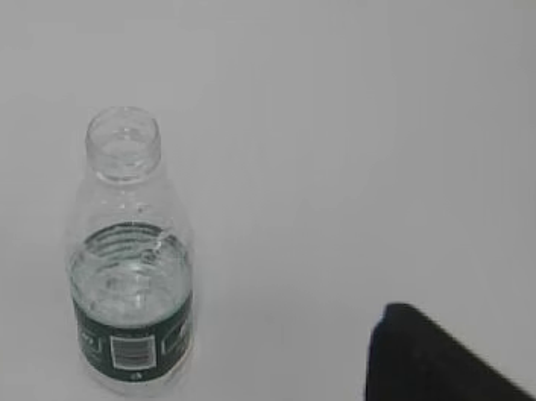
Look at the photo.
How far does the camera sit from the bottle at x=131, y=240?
0.311m
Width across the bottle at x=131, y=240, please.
0.055m
